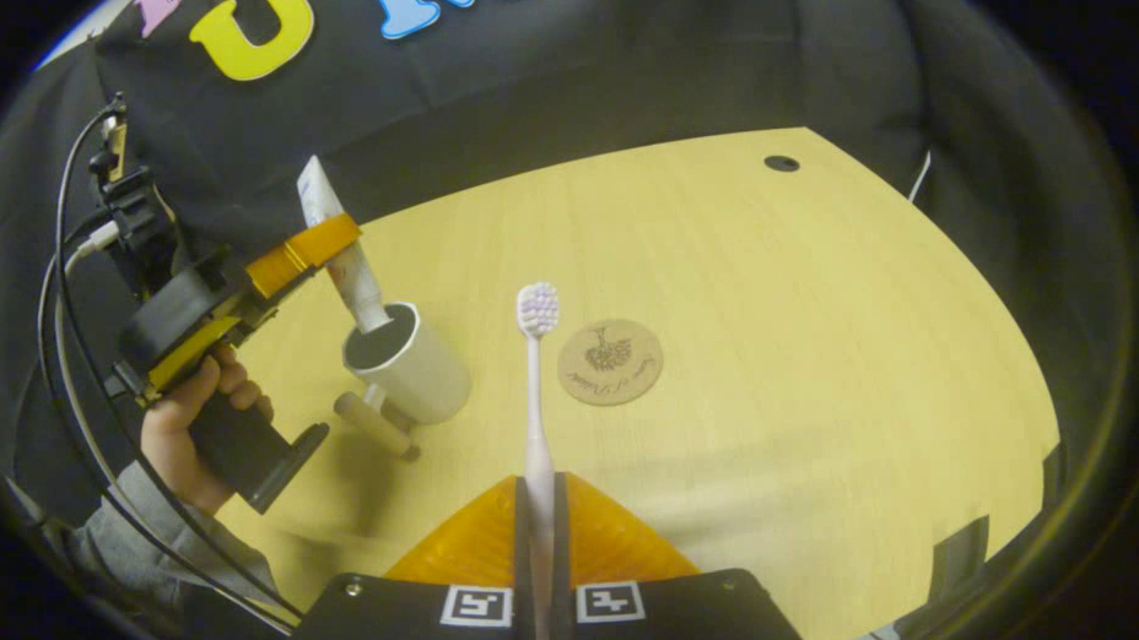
A gripper closing on the round cork coaster needs an opening of about 9.1 centimeters.
The depth at the toothpaste tube is 25.1 centimeters.
From the lens, the white toothbrush is about 16.4 centimeters away.
